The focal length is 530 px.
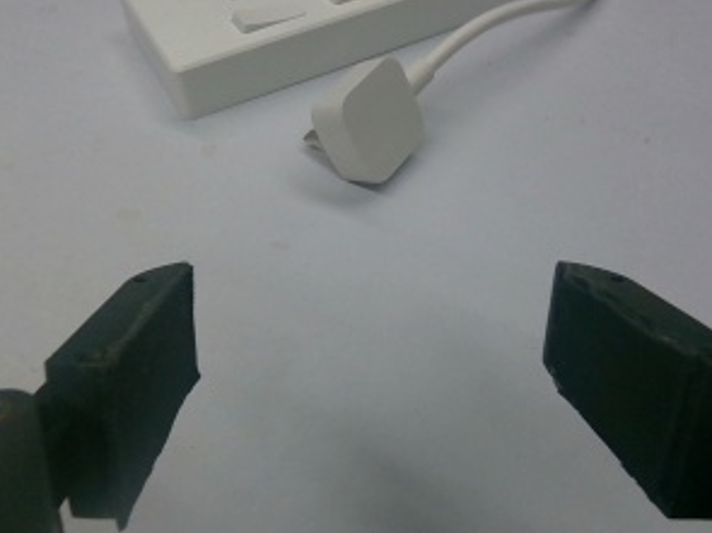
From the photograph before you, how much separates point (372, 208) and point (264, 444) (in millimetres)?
92

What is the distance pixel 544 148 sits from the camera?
0.21 meters

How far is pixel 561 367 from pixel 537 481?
58mm

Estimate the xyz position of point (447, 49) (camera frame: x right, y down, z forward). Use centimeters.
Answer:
(3.6, -8.7, 21.1)

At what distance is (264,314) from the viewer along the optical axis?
0.548ft

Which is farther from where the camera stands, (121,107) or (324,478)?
(121,107)

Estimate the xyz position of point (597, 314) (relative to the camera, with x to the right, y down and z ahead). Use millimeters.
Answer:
(38, 8, 85)

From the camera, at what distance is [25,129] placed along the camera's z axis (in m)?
0.22

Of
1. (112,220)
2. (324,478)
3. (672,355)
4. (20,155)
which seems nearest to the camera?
(672,355)

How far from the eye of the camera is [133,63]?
0.821 feet

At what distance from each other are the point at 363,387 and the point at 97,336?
0.09 metres

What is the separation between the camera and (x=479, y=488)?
0.451 feet

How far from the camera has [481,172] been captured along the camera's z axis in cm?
20.5

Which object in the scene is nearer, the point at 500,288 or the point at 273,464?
the point at 273,464

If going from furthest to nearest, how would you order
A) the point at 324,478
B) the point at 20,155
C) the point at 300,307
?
the point at 20,155 → the point at 300,307 → the point at 324,478

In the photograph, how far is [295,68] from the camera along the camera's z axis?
0.23 meters

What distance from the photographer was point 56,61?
251mm

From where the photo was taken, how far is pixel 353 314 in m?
0.17

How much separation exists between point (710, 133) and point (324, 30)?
16.4 centimetres

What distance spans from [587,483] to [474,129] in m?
0.14

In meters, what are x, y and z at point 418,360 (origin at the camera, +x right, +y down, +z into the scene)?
(0.018, 0.028, 0.158)

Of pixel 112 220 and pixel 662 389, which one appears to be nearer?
pixel 662 389

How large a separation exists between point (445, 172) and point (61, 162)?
0.512 ft
